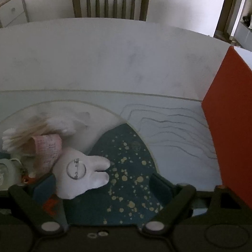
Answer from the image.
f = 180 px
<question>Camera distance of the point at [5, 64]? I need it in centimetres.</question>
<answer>30.1</answer>
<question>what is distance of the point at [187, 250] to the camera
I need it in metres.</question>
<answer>0.041</answer>
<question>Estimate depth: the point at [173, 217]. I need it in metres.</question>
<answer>0.063</answer>
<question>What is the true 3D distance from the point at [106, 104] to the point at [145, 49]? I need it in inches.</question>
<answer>6.6</answer>
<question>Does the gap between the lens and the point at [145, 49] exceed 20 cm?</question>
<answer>Yes</answer>
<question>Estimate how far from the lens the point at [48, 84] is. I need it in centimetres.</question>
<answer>26.1</answer>
